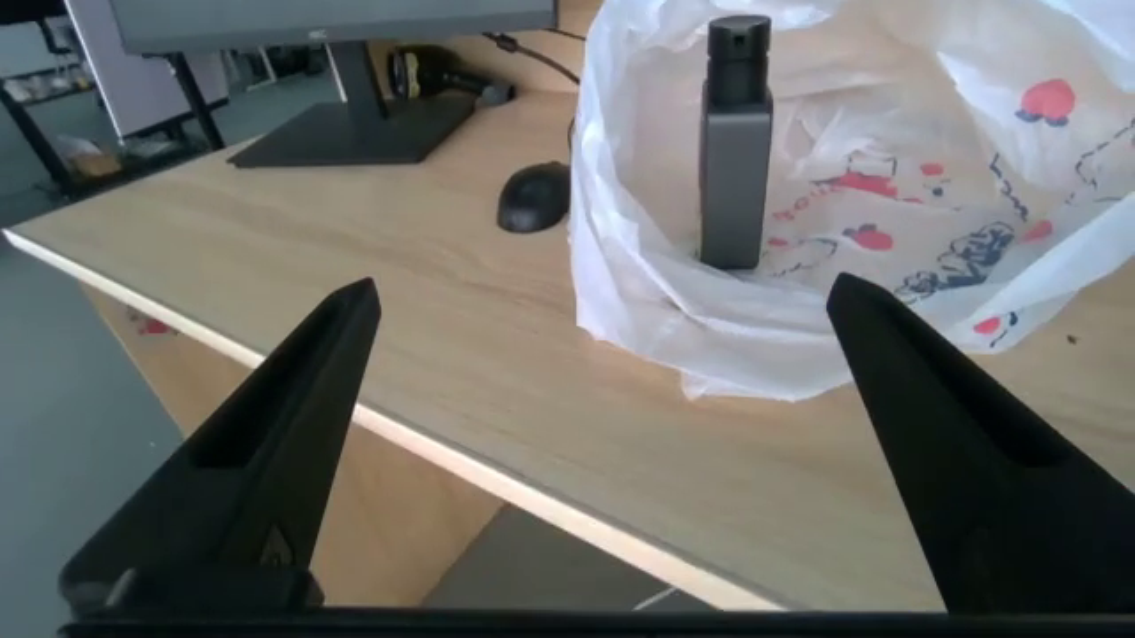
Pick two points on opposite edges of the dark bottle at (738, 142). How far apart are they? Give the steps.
Actual size ≈ 3.7 cm
Edge pixels: (701, 140), (770, 144)
Size in the image = sqrt((770 - 701)^2 + (144 - 140)^2) = 69 px
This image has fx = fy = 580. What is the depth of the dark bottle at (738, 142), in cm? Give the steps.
Depth = focal length * actual size / size in the image = 580 * 3.7 / 69 = 31.1 cm
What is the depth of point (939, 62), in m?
0.373
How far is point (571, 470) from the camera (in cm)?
24.6
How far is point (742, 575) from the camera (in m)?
0.202
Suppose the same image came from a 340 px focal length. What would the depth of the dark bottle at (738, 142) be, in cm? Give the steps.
Depth = focal length * actual size / size in the image = 340 * 3.7 / 69 = 18.2 cm
